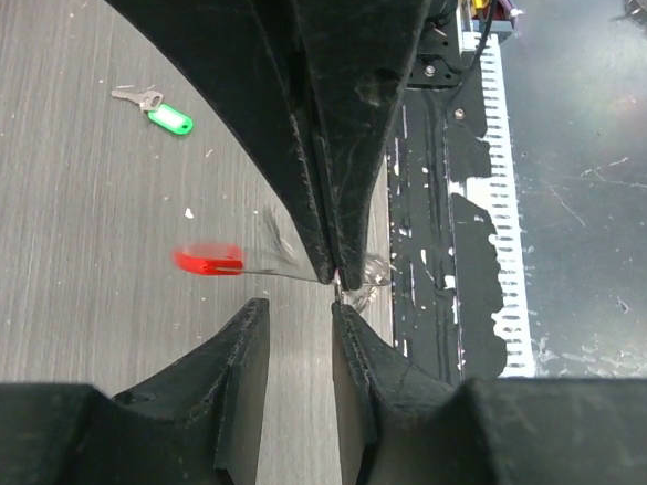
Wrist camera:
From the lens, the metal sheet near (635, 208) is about 49 centimetres away.
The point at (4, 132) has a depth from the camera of 46 centimetres.
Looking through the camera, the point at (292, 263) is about 45 centimetres away.
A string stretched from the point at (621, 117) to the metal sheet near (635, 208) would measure 10 centimetres.
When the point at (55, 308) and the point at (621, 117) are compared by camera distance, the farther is the point at (621, 117).
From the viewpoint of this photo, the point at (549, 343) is 44 centimetres away.
